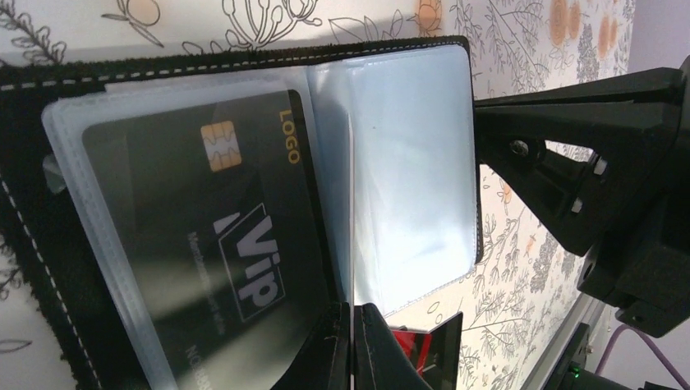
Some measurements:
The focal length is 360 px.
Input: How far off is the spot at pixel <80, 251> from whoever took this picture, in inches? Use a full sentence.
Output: The spot at pixel <80, 251> lies at roughly 3.0 in from the camera.
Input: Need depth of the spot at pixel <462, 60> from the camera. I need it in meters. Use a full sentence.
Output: Along the camera's viewing axis, the spot at pixel <462, 60> is 0.133 m out.
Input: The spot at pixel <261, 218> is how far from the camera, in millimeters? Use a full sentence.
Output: Looking through the camera, the spot at pixel <261, 218> is about 101 mm away.
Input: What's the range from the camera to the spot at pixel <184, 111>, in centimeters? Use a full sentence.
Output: The distance between the lens and the spot at pixel <184, 111> is 8.3 cm.
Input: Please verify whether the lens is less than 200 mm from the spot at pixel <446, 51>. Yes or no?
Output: Yes.
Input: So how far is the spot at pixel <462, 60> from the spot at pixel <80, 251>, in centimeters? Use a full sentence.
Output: The estimated distance from the spot at pixel <80, 251> to the spot at pixel <462, 60> is 13.3 cm.
